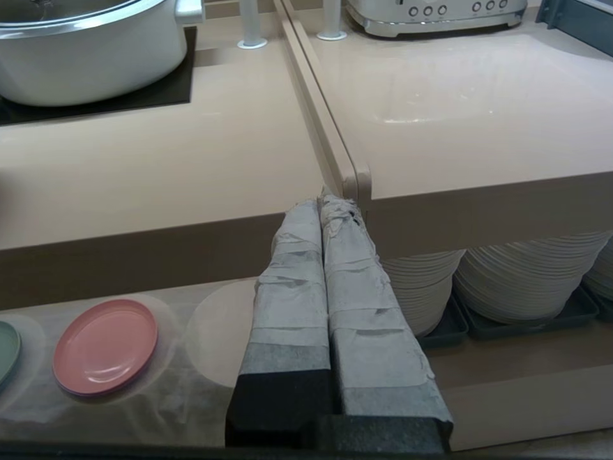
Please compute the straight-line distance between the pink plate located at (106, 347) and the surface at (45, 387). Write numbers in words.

One hundred seventeen millimetres

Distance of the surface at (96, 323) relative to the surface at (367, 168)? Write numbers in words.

Six hundred forty-five millimetres

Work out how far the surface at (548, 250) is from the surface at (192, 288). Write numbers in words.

Six hundred sixty-four millimetres

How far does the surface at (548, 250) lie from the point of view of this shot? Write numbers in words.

Six hundred eighty-six millimetres

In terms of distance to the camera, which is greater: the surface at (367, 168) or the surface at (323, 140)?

The surface at (323, 140)

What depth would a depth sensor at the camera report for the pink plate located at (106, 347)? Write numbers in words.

Seven hundred thirty-eight millimetres

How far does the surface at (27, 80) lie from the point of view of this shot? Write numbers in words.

Five hundred thirty-two millimetres

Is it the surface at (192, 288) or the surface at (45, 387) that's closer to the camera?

The surface at (45, 387)

